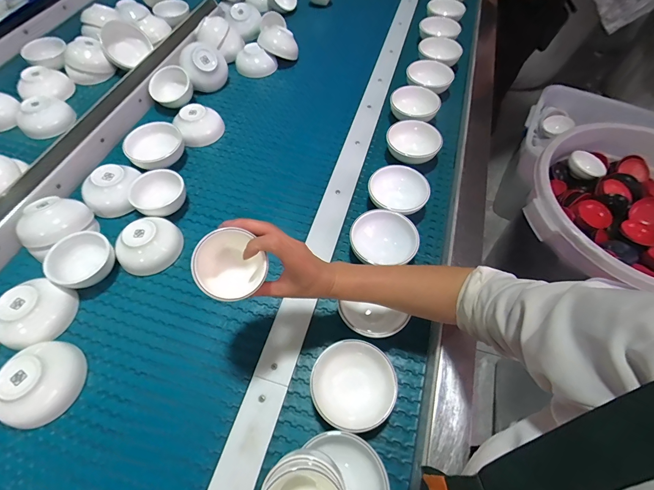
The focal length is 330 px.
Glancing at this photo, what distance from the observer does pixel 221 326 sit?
53.5 cm

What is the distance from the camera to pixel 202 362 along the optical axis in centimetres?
50.6

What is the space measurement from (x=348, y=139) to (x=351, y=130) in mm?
31

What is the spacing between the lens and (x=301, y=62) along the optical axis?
3.023 feet

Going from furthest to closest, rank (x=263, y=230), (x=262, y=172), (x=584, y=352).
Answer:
(x=262, y=172) → (x=263, y=230) → (x=584, y=352)

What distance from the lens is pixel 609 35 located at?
1737 millimetres

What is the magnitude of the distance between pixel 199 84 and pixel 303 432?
788 mm

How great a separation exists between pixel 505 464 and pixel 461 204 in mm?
461

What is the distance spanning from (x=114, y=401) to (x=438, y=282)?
1.597 feet

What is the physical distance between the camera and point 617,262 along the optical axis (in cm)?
77.1

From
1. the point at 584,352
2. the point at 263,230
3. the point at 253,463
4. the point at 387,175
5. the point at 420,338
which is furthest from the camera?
the point at 387,175

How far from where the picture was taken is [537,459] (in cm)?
20.3

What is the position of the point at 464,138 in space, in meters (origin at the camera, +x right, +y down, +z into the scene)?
(0.292, -0.226, 0.698)

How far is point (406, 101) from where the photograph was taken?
0.766 meters

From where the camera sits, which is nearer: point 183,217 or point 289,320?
point 289,320

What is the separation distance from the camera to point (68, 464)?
0.434 meters

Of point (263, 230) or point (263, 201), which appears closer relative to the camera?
point (263, 230)

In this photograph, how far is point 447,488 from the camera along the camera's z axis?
0.889 feet

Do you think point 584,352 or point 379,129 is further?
point 379,129

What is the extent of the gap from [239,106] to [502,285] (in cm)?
73.1

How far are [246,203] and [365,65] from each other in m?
0.548

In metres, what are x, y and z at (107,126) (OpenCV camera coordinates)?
(-0.482, -0.260, 0.720)

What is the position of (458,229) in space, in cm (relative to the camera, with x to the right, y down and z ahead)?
(23.0, -2.7, 57.4)
